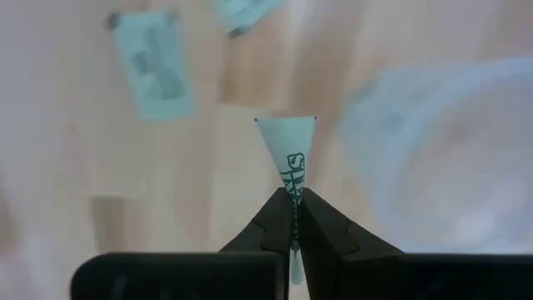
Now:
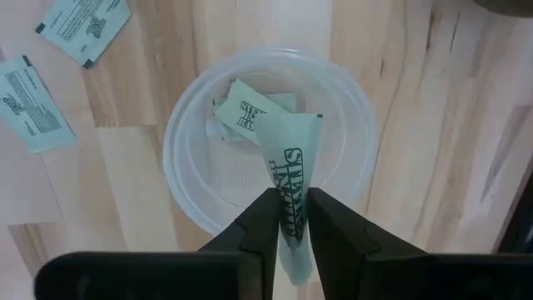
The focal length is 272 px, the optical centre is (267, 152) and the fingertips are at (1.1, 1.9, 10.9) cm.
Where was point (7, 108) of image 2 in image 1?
[135, 64]
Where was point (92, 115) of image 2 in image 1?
[218, 88]
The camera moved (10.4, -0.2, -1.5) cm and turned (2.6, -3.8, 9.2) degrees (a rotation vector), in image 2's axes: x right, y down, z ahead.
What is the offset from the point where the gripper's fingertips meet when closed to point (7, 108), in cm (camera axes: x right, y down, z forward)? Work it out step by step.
In image 1: (135, 64)
Lens distortion: small
Corrected for the turn = (135, 64) rotated by (-2.6, 3.8, -9.2) degrees = (147, 100)
Parallax in x = 147 - 7 = 140 px
Pixels from centre = 147 - 267 = -120 px
Depth = (focal length * move right - pixels from centre * move ahead) / parallax = (272 * 10.4 - (-120) * (-1.5)) / 140 = (2828.8 - 180) / 140 = 2648.8 / 140 = 18.9 cm
Right of the camera: about -18.3 cm
Down from the camera: about -3.1 cm
From the fingertips = (right, down, depth) - fingertips = (-18.3, -3.1, 18.9) - (1.1, 1.9, 10.9) = (-19.4, -5.0, 8.0) cm
Between the fingers? no
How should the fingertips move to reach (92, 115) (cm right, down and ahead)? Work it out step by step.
In image 1: (218, 88)
Lens distortion: small
Corrected for the turn = (218, 88) rotated by (-2.6, 3.8, -9.2) degrees = (228, 108)
Parallax in x = 228 - 92 = 136 px
Pixels from centre = 228 - 267 = -39 px
Depth = (focal length * move right - pixels from centre * move ahead) / parallax = (272 * 10.4 - (-39) * (-1.5)) / 136 = (2828.8 - 58.5) / 136 = 2770.3 / 136 = 20.4 cm
Right of the camera: about -13.4 cm
Down from the camera: about -2.8 cm
From the fingertips = (right, down, depth) - fingertips = (-13.4, -2.8, 20.4) - (1.1, 1.9, 10.9) = (-14.5, -4.7, 9.5) cm
Between the fingers? no
